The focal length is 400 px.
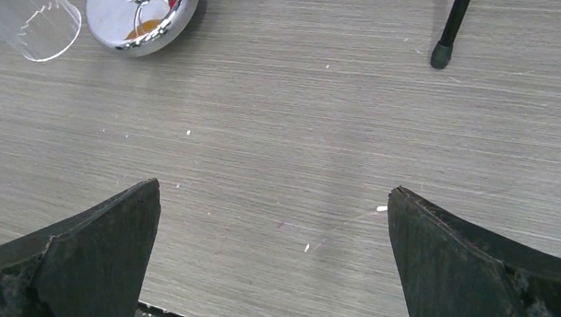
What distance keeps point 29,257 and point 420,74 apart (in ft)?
1.314

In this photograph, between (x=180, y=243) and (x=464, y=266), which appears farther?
(x=180, y=243)

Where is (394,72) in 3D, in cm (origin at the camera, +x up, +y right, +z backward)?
(9.1, 12.0, -41.8)

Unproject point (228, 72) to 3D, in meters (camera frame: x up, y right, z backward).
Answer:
(0.101, -0.061, -0.464)

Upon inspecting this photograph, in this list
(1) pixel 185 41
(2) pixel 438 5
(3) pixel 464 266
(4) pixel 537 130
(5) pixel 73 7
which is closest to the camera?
(3) pixel 464 266

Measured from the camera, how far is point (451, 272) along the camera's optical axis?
3.76 inches

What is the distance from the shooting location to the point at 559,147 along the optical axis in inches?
14.43

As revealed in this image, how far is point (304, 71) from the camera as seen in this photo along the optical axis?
1.450ft

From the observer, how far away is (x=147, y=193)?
0.137m

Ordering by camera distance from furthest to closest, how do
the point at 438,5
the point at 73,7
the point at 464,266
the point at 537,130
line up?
the point at 73,7 → the point at 438,5 → the point at 537,130 → the point at 464,266

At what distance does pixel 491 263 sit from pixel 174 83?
1.470 ft

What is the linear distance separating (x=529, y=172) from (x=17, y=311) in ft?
1.333

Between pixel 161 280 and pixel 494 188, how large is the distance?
1.139 feet

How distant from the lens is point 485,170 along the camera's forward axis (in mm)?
377

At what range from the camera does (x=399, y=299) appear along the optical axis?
37.1cm

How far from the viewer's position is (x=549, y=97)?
377 millimetres

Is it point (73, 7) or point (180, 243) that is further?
point (73, 7)

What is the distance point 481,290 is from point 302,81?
376 millimetres

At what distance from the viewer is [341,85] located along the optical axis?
428 millimetres

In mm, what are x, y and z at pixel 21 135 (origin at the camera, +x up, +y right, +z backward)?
(30, -340, -516)

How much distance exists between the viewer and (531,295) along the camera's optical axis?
0.215 ft

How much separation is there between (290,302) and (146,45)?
307 millimetres

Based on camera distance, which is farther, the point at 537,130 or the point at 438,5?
the point at 438,5
